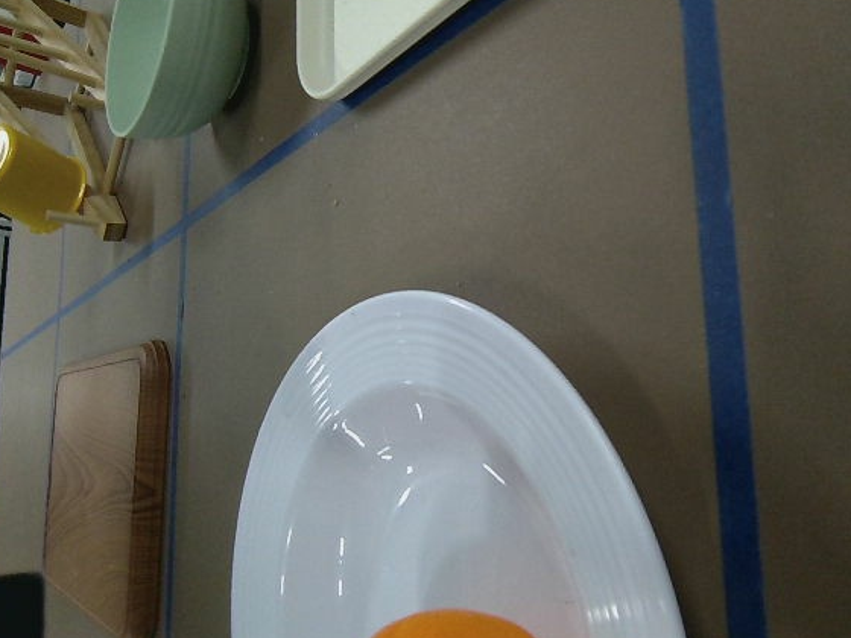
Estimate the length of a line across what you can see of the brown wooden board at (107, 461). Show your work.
True size: about 20.0 cm
Endpoints: (100, 621), (113, 354)
Size in pixels = sqrt((113 - 100)^2 + (621 - 354)^2) = 267 px
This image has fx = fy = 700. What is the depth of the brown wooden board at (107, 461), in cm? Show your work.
Distance from the camera = focal length * true size / size in pixels = 700 * 20.0 / 267 = 52.4 cm
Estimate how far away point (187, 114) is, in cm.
40.9
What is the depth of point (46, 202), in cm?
59.3
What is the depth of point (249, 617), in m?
0.285
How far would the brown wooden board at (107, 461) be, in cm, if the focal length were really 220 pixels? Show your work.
Distance from the camera = focal length * true size / size in pixels = 220 * 20.0 / 267 = 16.5 cm
